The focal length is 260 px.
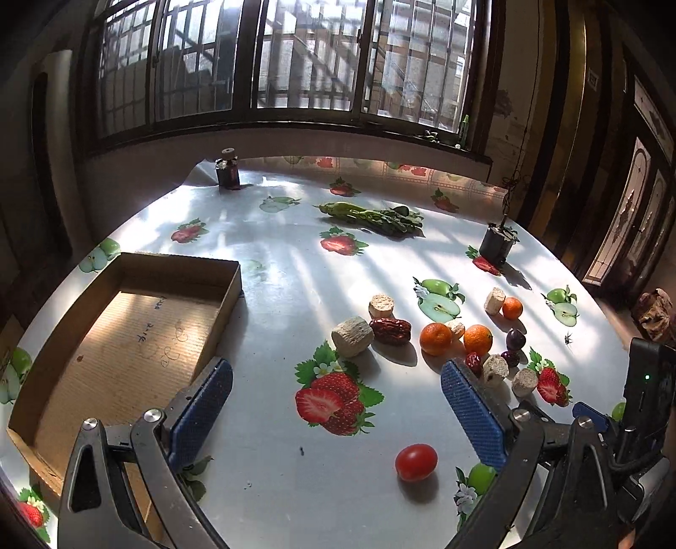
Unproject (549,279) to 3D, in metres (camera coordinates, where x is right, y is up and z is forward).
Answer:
(0.418, 0.010, 0.387)

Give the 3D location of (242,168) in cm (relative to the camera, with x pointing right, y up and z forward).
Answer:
(-26.3, 32.4, 63.8)

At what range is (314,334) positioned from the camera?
0.261 meters

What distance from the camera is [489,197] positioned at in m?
0.607

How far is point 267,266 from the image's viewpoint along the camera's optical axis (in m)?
0.341

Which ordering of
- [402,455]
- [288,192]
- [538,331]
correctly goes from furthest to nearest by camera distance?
1. [288,192]
2. [538,331]
3. [402,455]

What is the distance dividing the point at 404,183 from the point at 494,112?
40.07 inches

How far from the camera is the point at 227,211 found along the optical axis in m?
0.470

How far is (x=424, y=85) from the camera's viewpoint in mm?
1026

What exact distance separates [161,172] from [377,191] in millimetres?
1310

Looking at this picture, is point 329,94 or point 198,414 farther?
point 329,94

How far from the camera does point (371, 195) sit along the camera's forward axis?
60.9cm

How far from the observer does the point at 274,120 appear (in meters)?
1.131

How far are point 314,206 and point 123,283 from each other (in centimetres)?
38.7

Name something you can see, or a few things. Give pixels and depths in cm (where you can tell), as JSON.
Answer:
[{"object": "red tomato", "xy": [416, 461], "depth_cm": 14.2}, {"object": "empty cardboard tray", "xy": [64, 321]}, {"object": "small dark bottle", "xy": [228, 169], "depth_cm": 56.2}]

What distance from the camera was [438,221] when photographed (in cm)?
53.6

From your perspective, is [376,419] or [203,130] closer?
[376,419]

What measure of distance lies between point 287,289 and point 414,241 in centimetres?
25.3
